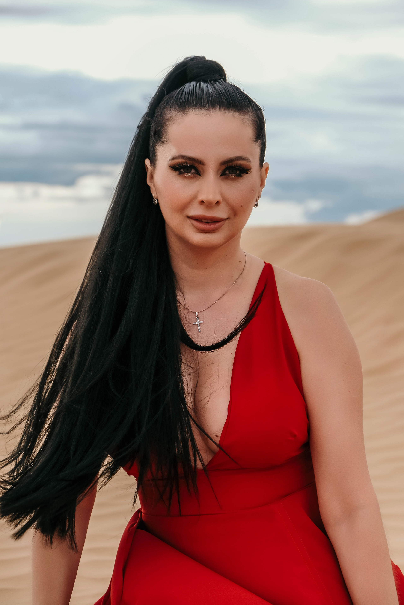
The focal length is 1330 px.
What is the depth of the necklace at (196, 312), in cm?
186.5
